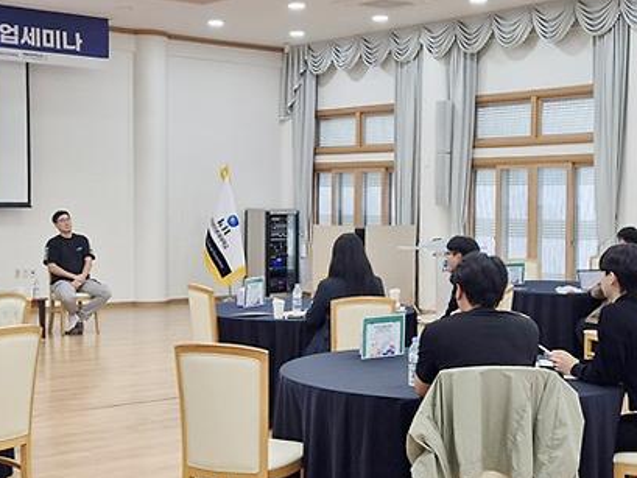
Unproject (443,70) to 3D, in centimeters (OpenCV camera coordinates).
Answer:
(149, -201, 1349)

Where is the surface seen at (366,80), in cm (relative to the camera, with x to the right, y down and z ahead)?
(63, -207, 1469)

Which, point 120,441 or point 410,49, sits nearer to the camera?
point 120,441

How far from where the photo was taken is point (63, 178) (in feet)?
45.6

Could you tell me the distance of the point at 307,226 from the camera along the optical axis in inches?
606

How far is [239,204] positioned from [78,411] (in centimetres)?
831

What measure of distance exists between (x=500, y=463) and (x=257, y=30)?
11135 mm

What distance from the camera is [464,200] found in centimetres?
1317

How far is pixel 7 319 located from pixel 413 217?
7971 millimetres

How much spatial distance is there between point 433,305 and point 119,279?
13.4 feet

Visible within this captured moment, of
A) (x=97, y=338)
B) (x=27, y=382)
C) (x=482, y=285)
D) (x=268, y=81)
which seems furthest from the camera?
(x=268, y=81)

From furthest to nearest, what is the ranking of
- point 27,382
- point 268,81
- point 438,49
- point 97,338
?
point 268,81 → point 438,49 → point 97,338 → point 27,382

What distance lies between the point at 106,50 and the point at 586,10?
5525 millimetres

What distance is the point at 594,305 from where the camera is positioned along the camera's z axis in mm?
8986

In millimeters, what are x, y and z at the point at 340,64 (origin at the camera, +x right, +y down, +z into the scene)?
(289, -2300, 14890)

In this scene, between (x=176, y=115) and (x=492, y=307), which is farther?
(x=176, y=115)

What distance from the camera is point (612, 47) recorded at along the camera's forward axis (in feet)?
37.8

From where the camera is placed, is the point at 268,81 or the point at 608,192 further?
the point at 268,81

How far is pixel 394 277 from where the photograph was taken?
1371 cm

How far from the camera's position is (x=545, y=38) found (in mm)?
12218

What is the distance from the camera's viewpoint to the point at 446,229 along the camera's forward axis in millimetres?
13403

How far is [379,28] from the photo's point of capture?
1400cm

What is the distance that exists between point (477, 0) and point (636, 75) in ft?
6.18
